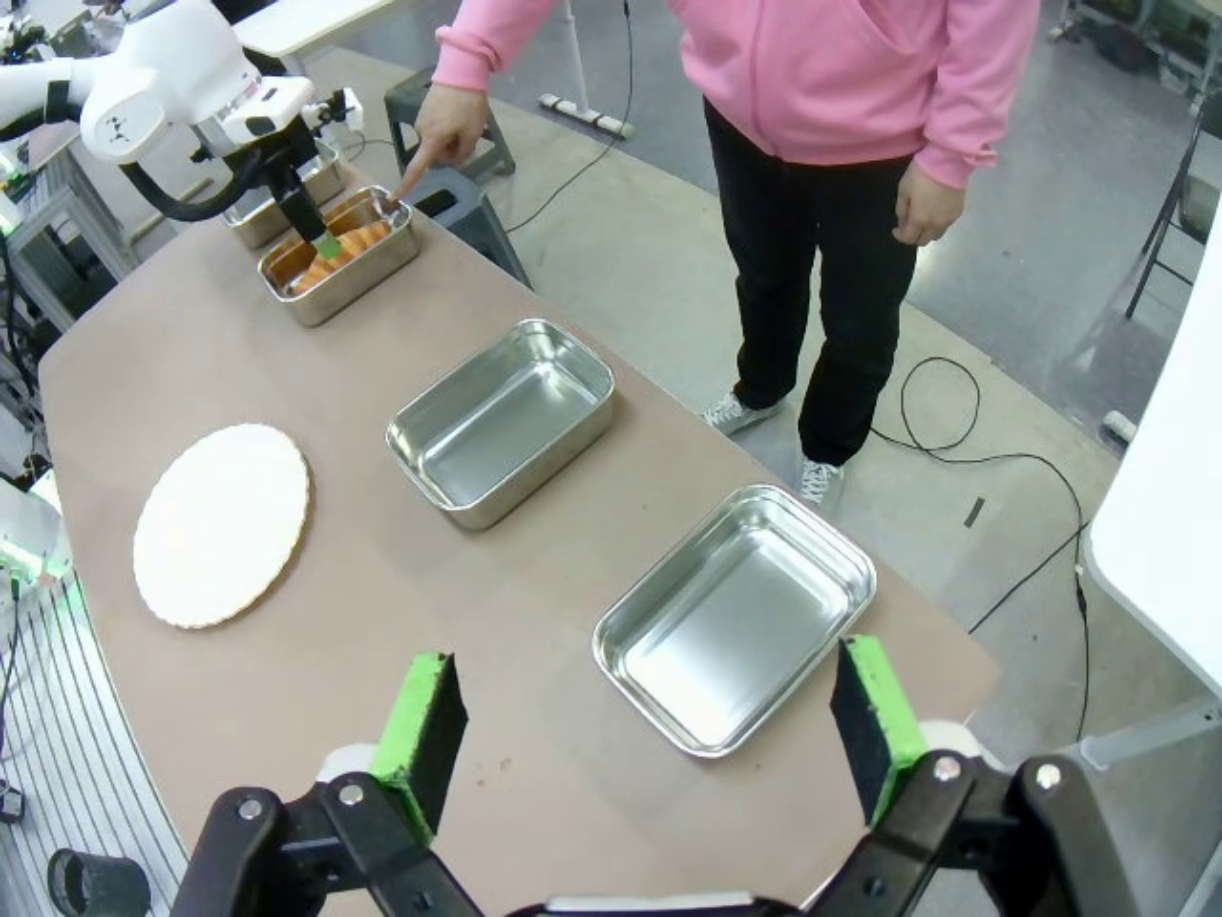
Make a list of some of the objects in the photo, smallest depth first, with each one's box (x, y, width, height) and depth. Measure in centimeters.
1. white table: [1079, 229, 143, 688]; 48.3 cm
2. shallow metal tray: [592, 485, 284, 273]; 50.4 cm
3. round white board: [134, 424, 175, 205]; 61.2 cm
4. shallow metal tray: [386, 319, 229, 210]; 62.1 cm
5. shallow metal tray: [258, 187, 162, 140]; 76.8 cm
6. shallow metal tray: [223, 143, 123, 107]; 80.4 cm
7. gray plastic stool: [409, 168, 122, 119]; 159.0 cm
8. gray plastic stool: [384, 69, 132, 112]; 196.7 cm

